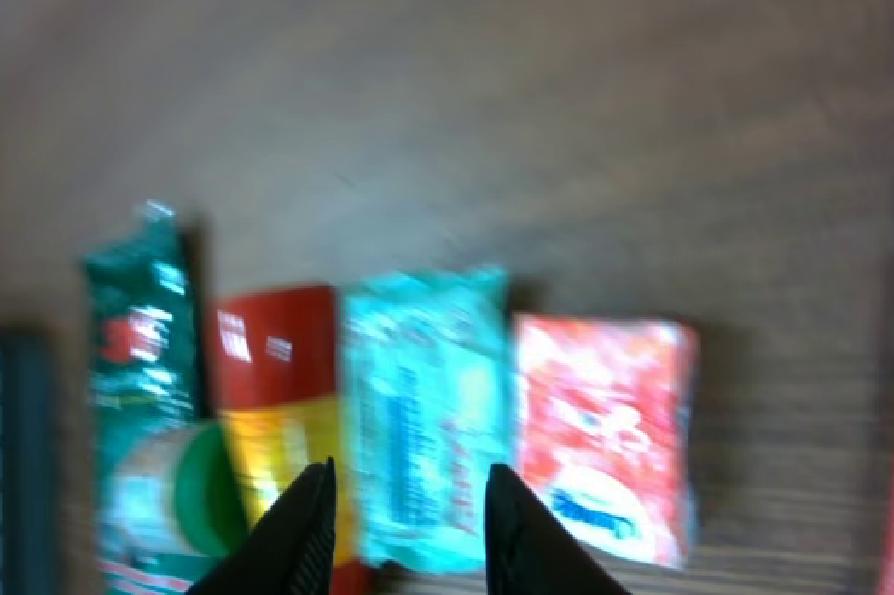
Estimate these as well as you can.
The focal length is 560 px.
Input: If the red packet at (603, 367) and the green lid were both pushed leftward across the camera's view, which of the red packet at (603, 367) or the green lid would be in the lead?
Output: The green lid.
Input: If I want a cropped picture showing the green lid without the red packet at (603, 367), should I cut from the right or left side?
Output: Right.
